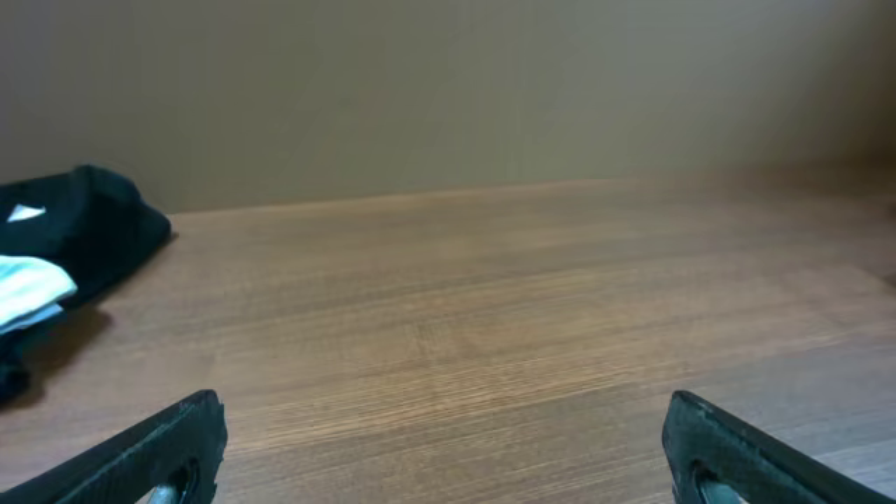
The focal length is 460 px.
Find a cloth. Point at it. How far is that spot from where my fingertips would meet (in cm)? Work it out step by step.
Where the fingertips would meet: pixel (445, 414), depth ≈ 9.5 cm
Cloth: pixel (35, 282), depth ≈ 35.1 cm
Ahead = object depth − fingertip depth = 35.1 − 9.5 = 25.6 cm
Right of the fingertips ≈ -32.2 cm
Down from the fingertips ≈ -1.1 cm
Straight-line distance = √(ahead² + right² + down²) = √(25.6² + (-32.2)² + (-1.1)²) = 41.2 cm
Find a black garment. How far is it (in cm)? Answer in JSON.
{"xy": [98, 233], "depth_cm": 43.4}
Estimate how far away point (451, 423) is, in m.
0.304
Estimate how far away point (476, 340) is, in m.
0.376
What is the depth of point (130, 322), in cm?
38.7
